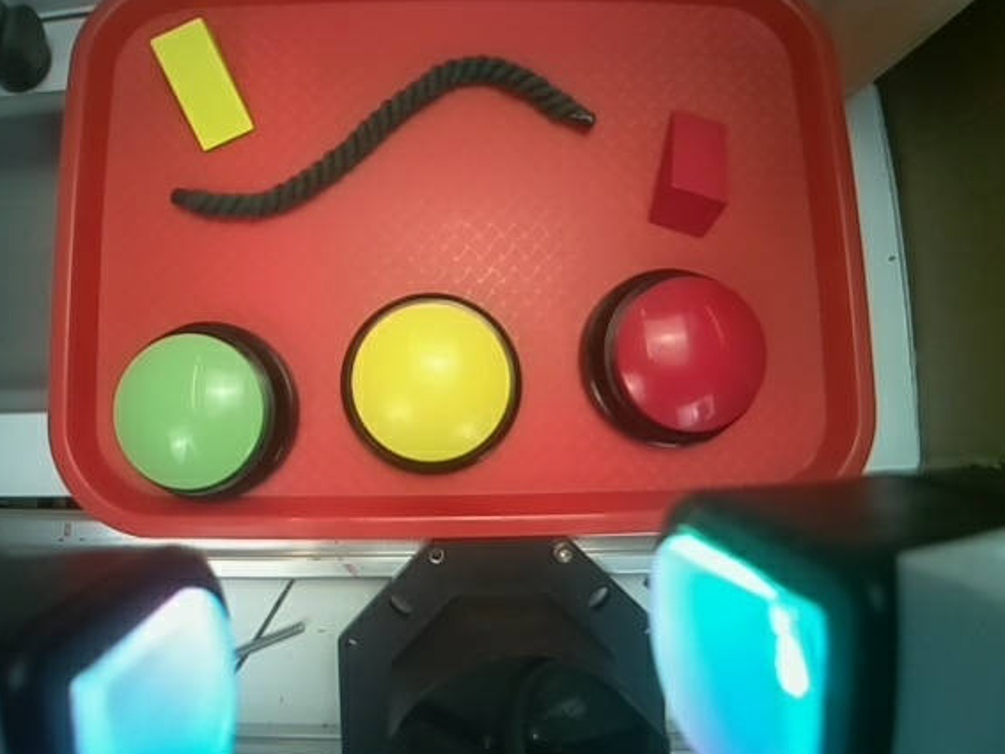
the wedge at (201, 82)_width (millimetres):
29
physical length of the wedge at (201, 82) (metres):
0.064
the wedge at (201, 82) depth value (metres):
0.290
